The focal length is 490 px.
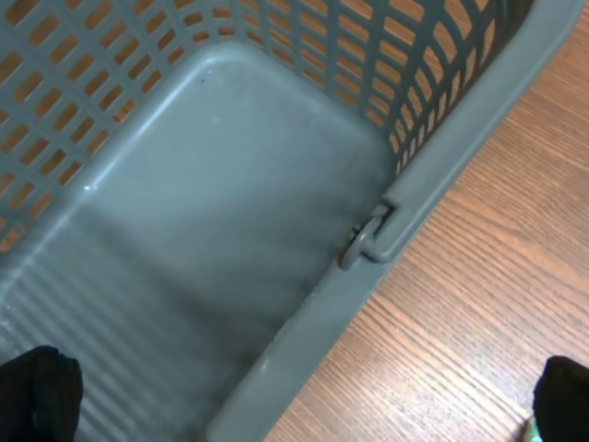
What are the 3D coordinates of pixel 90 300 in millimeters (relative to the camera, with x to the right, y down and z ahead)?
(-177, 69, 428)

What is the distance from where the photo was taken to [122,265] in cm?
43.2

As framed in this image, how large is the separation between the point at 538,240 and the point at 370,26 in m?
0.245

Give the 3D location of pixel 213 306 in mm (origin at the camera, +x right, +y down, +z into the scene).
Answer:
(-69, 72, 418)

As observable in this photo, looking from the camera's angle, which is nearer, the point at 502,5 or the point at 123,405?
the point at 502,5

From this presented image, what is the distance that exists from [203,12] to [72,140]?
156 mm

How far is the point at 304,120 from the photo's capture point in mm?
444

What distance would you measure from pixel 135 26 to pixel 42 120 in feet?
0.332

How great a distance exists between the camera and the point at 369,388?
41.1 cm

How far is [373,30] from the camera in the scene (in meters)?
0.319

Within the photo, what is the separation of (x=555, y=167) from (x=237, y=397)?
395mm

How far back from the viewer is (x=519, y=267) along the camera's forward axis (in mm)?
421

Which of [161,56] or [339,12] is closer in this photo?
[339,12]

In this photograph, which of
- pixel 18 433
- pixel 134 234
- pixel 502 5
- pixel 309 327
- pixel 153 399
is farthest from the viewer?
pixel 134 234

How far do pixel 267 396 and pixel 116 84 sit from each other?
32.7 centimetres

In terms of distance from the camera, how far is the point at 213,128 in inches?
17.72

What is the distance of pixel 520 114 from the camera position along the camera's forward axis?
45.4cm

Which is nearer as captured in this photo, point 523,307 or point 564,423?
point 564,423

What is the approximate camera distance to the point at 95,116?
405 millimetres

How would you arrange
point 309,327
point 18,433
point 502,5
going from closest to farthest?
point 18,433 < point 309,327 < point 502,5

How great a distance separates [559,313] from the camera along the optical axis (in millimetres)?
409

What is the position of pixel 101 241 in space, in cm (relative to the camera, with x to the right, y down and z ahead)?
(-17.2, 1.8, 43.7)

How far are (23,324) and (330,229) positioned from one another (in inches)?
10.99
